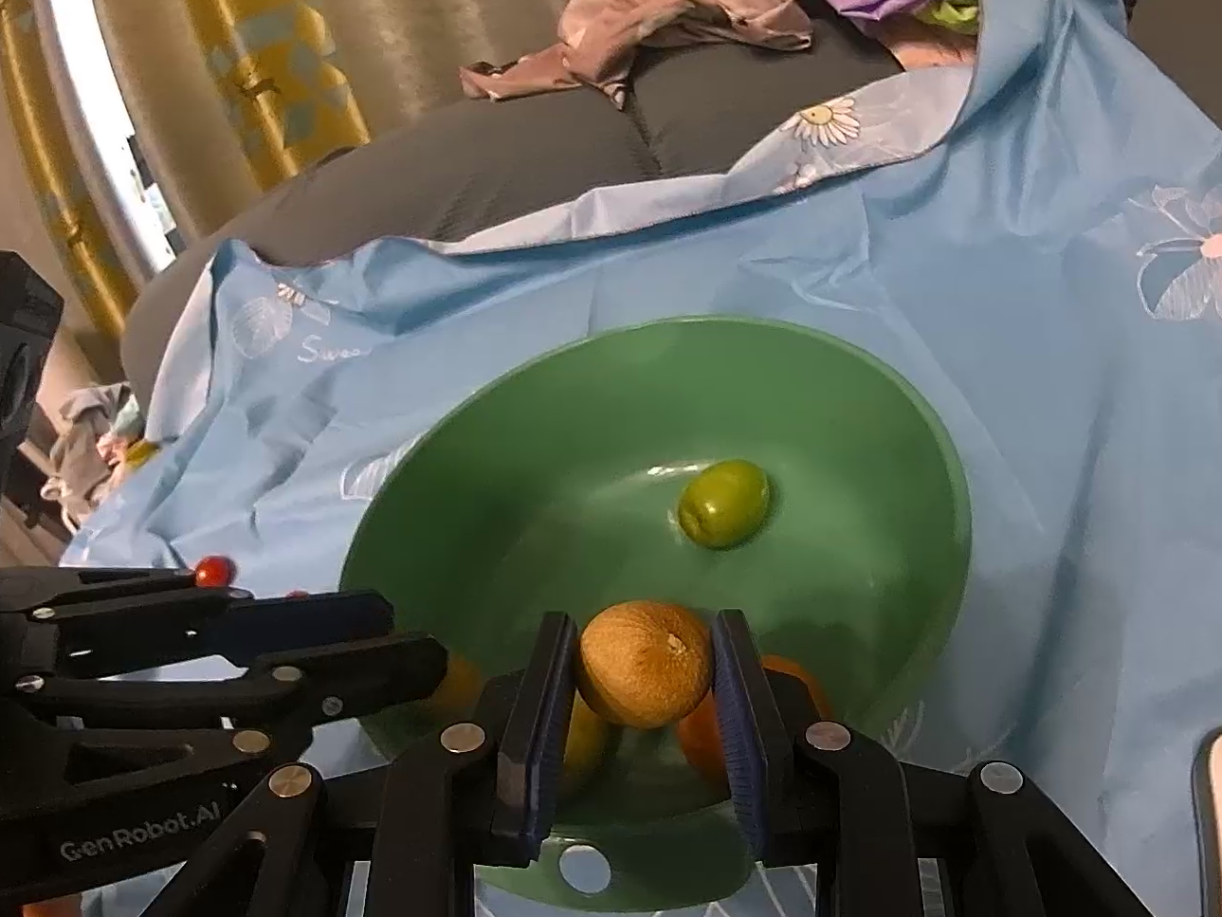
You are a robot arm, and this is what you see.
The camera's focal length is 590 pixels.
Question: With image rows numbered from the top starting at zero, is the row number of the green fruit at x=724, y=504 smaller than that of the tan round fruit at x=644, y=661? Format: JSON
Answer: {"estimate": "yes"}

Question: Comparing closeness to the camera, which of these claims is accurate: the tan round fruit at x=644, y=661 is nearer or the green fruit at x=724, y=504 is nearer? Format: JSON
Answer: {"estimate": "the tan round fruit is nearer"}

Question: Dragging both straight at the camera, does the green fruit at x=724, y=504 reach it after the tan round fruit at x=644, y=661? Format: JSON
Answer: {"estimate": "yes"}

